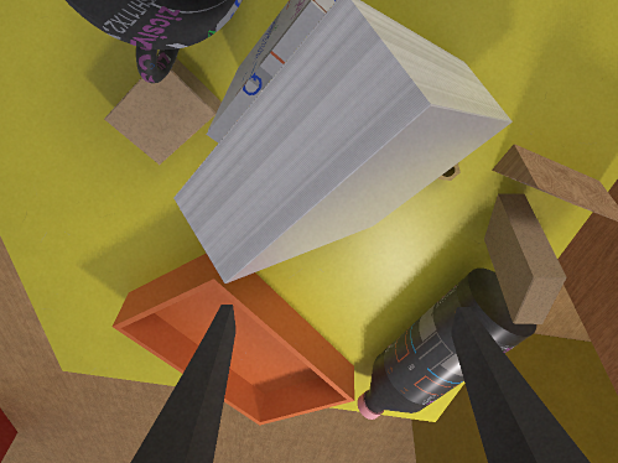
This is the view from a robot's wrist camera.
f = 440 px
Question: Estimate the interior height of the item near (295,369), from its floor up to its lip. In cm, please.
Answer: 4

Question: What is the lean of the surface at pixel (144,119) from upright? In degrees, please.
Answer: 90

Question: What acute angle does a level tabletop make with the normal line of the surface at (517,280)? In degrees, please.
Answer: 0

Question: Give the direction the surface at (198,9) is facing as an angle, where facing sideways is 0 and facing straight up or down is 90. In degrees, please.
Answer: 6

